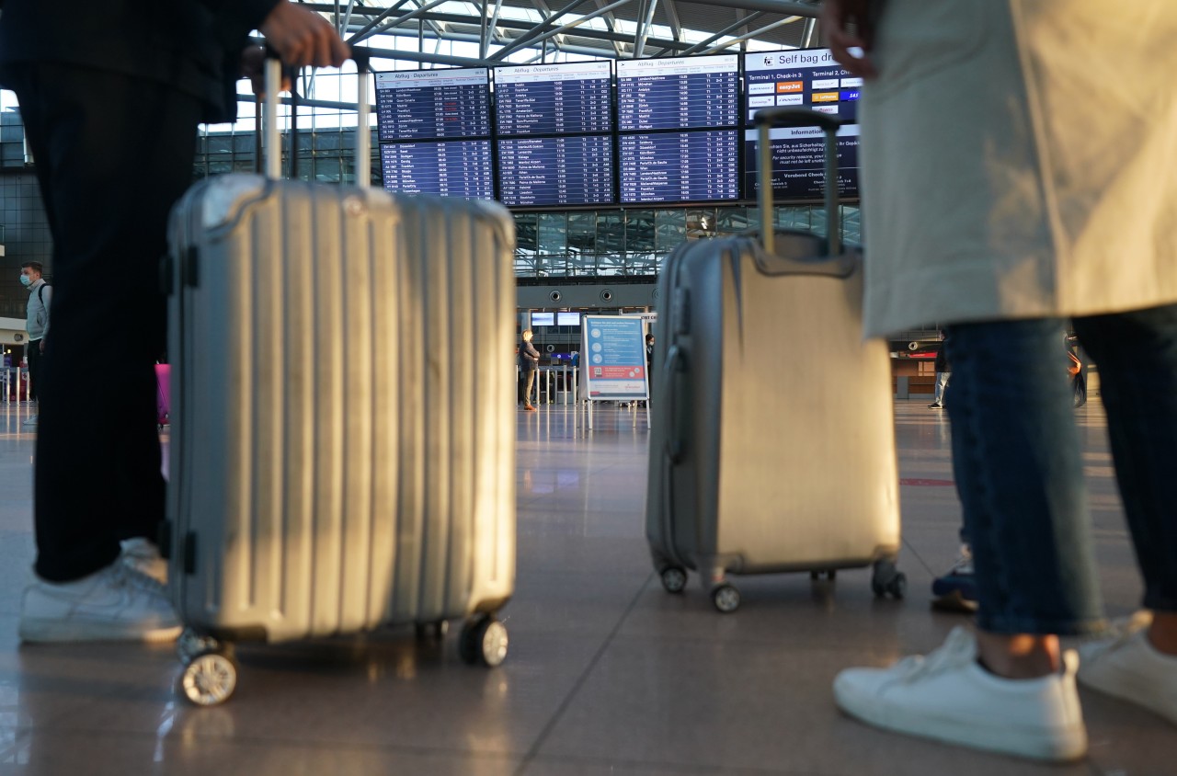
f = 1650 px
How much larger is the depth of the person's black trouser leg located at [101, 302] than that of the second silver suitcase located at [337, 417] in m?
0.3 metres
Can you tell how far the black suitcase handle grip located at [795, 119] is from the camera in m?
2.7 metres
In terms of distance to the camera, which is greater: the white sneaker located at [970, 703] or pixel [196, 46]?
Pixel [196, 46]
Distance of pixel [842, 320] from camera < 3 metres?
Yes
Could you check if pixel [681, 279] is closer to the camera than 6 metres?
Yes
How long would a straight line from the white sneaker located at [970, 703] to the second silver suitcase located at [337, 417] be in m?
0.8 metres
Would you say pixel [68, 454] lies more than 1 metre from where the camera is?
Yes
